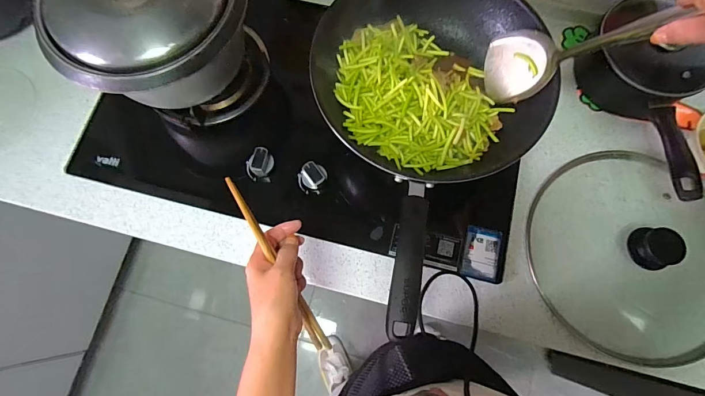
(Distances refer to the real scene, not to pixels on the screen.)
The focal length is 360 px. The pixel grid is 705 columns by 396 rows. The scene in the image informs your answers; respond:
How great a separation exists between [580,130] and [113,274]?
1.457m

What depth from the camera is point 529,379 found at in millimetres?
1257

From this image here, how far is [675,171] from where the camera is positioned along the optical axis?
1.666ft

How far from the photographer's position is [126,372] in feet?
4.201

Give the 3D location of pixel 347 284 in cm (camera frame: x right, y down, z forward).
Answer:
(-0.8, 13.6, 57.2)

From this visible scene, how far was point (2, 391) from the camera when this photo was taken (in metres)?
0.965

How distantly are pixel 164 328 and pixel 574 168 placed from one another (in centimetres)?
142.3

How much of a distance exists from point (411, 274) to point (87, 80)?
461mm

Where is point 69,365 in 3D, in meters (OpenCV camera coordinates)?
(-0.905, 0.537, 1.163)

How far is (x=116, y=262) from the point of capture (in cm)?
129.0

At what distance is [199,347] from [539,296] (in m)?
1.285

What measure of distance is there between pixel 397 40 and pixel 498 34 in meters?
0.156

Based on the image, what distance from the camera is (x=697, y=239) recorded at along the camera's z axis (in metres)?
0.574

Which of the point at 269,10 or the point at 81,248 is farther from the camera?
the point at 81,248

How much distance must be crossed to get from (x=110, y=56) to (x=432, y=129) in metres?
0.433

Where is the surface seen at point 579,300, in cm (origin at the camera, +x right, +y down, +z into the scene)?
(35.6, 16.0, 56.9)

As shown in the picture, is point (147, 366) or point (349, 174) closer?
point (349, 174)

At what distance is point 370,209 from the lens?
764 millimetres

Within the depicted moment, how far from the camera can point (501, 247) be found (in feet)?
1.895

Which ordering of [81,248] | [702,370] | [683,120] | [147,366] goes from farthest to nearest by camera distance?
[147,366], [81,248], [683,120], [702,370]

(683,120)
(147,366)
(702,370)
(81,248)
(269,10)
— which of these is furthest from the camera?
(147,366)

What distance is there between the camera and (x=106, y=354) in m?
1.251

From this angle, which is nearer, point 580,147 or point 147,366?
point 580,147
